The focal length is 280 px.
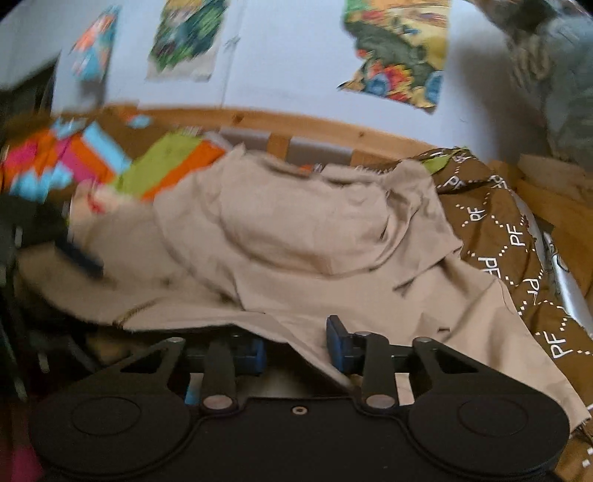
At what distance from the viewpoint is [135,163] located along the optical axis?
46.3 centimetres

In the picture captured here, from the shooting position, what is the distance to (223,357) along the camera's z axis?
0.08 meters

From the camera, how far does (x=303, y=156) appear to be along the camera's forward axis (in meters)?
0.60

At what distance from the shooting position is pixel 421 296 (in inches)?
10.37

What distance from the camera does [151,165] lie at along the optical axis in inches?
18.92

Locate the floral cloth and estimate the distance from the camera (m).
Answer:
[399, 55], 0.502 m

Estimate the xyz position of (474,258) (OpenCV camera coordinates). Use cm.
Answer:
(21.4, 0.5, 29.2)

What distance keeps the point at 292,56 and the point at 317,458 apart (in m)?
0.75

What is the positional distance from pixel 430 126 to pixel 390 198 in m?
0.33

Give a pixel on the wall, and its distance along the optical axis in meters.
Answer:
(289, 66), 0.574 meters

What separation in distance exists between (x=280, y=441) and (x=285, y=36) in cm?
77.4

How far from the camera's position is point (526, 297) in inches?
8.79

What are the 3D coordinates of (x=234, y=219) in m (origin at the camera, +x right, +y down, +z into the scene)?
(-0.082, -0.044, 0.332)

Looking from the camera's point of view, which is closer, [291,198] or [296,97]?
[291,198]

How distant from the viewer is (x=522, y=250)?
281 millimetres

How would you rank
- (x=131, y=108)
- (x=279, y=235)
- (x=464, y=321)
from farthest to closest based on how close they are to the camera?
(x=131, y=108)
(x=279, y=235)
(x=464, y=321)

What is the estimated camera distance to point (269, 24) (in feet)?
1.74

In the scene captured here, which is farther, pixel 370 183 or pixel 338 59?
pixel 338 59

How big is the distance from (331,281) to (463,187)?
0.29 metres
